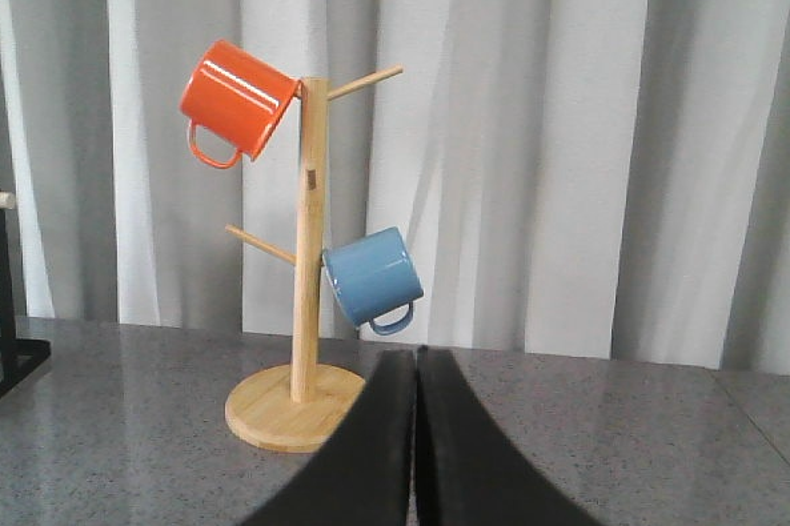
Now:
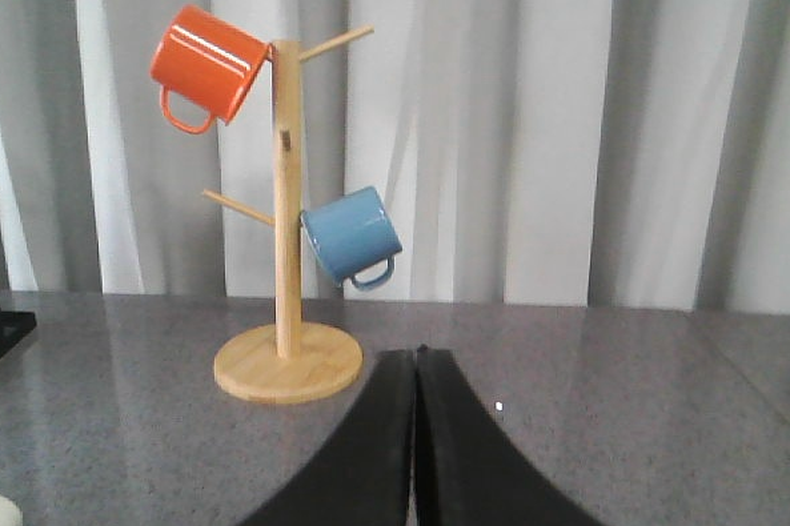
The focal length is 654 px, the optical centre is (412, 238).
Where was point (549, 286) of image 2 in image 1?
[571, 337]
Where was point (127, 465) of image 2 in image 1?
[131, 512]
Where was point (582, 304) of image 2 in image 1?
[605, 357]
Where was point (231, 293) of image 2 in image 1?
[247, 329]
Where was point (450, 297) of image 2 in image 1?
[469, 343]
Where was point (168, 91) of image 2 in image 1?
[196, 125]
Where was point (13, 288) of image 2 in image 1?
[31, 314]
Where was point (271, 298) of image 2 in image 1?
[287, 337]
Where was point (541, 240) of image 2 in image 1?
[565, 289]
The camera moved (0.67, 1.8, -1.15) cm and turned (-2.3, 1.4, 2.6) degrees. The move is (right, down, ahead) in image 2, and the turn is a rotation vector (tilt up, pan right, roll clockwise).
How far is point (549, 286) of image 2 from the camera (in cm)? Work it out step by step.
Match in image 1: (571, 337)
Lens distortion: small
With the camera's turn undone = (571, 337) rotated by (2.3, -1.4, -2.6) degrees = (557, 303)
Disparity in y = 303 − 286 = 17 px
Pixels from centre = 303 − 238 = 65 px
Depth = (focal length × move down − pixels from centre × move ahead) ÷ disparity = (654 × 1.8 − 65 × (-1.15)) ÷ 17 = (1177.2 − (-74.75)) ÷ 17 = 1251.95 ÷ 17 = 73.6 cm
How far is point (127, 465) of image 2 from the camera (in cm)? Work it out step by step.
Match in image 1: (131, 512)
Lens distortion: small
With the camera's turn undone = (131, 512) rotated by (2.3, -1.4, -2.6) degrees = (129, 497)
Disparity in y = 497 − 465 = 32 px
Pixels from centre = 497 − 238 = 259 px
Depth = (focal length × move down − pixels from centre × move ahead) ÷ disparity = (654 × 1.8 − 259 × (-1.15)) ÷ 32 = (1177.2 − (-297.85)) ÷ 32 = 1475.05 ÷ 32 = 46.1 cm
